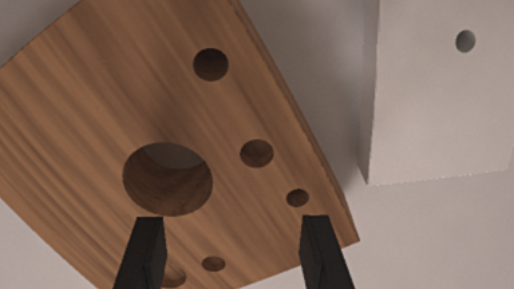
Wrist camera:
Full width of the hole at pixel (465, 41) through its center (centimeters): 1
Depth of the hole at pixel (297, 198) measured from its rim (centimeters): 1
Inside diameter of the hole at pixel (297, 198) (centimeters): 1
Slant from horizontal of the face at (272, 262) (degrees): 0
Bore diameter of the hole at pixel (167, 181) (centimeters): 4
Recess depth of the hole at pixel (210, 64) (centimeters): 2
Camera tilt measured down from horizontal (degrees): 59
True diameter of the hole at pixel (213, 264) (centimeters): 1
